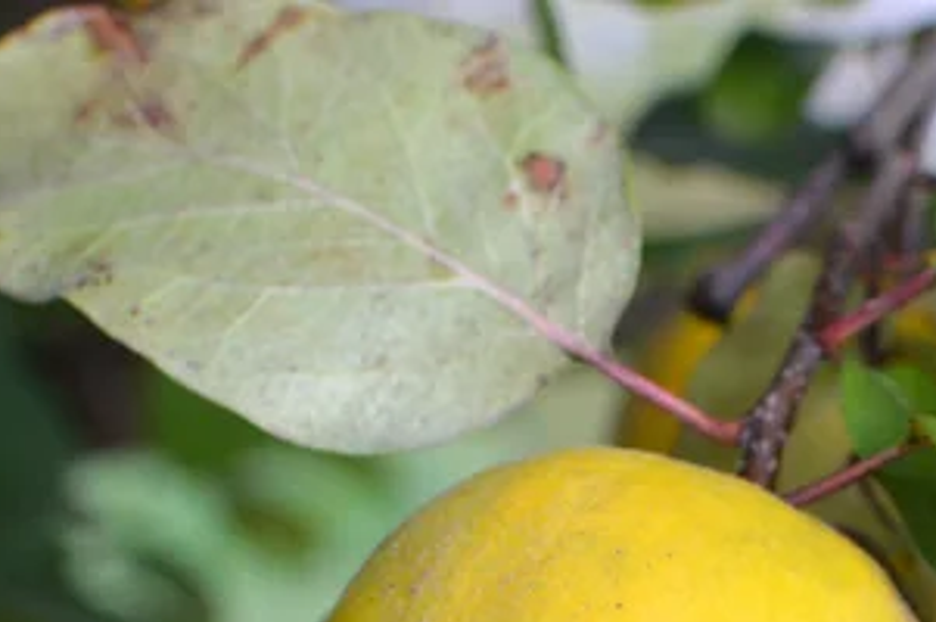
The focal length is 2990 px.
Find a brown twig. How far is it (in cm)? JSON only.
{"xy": [819, 315], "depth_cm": 37.0}
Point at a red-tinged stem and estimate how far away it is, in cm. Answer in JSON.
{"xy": [654, 393], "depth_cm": 36.1}
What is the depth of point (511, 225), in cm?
36.2
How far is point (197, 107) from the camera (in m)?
0.353
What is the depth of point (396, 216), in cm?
35.9
